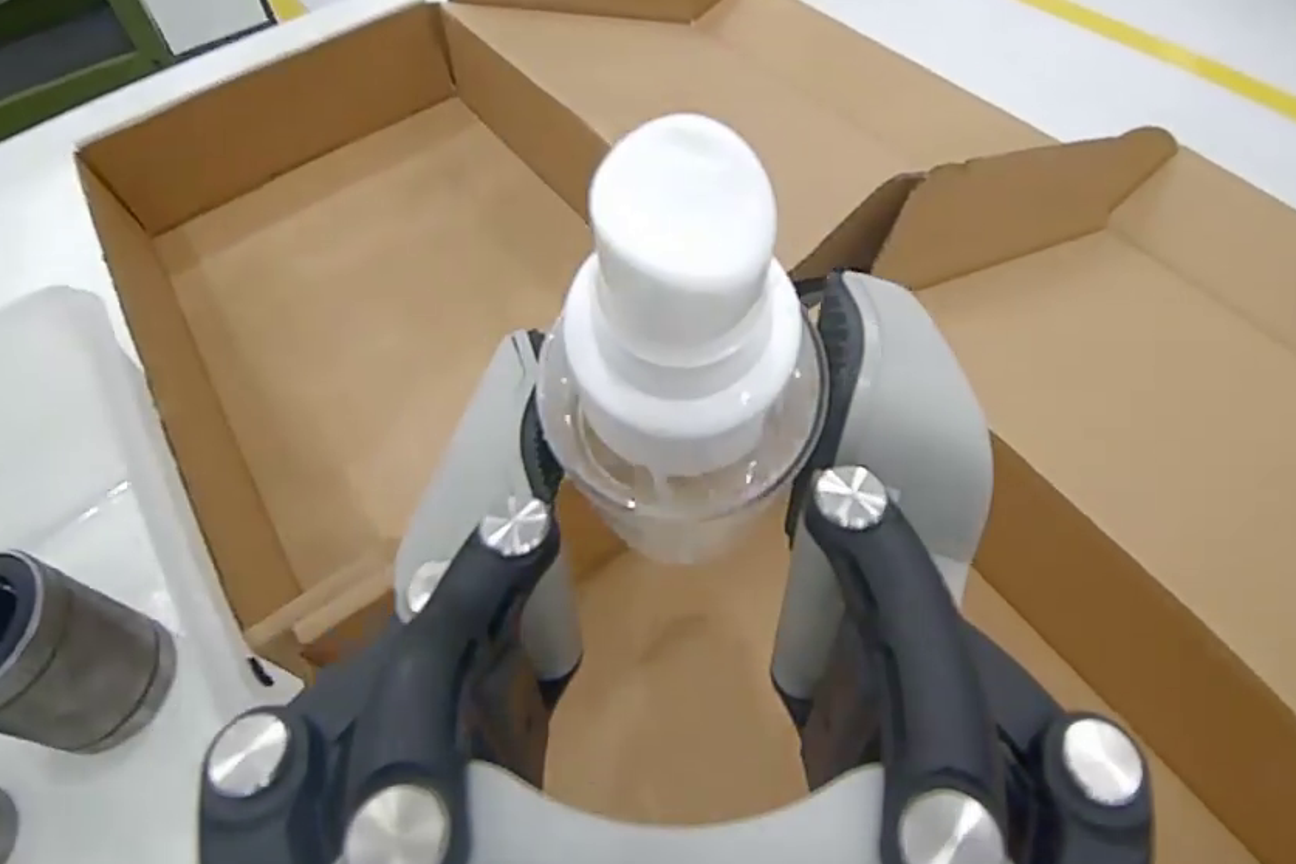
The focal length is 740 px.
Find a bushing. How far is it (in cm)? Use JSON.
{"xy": [33, 648], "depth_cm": 21.7}
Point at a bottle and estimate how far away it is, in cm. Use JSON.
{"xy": [683, 290], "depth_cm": 7.3}
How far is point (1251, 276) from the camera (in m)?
0.356
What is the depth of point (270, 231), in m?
0.421
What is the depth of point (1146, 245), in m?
0.380
